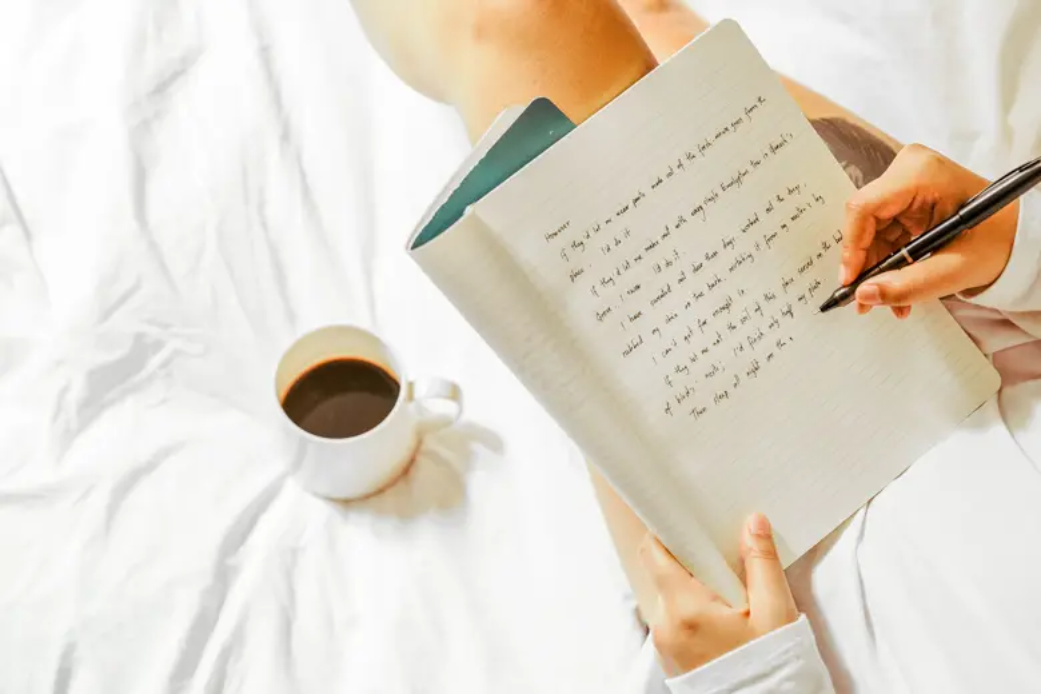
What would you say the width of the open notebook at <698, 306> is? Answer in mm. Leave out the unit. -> 186
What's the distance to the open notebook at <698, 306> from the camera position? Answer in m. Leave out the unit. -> 0.706
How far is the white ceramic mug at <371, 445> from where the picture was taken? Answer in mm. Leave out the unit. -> 828
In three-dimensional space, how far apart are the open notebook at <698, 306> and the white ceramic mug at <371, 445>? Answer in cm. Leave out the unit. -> 22.6
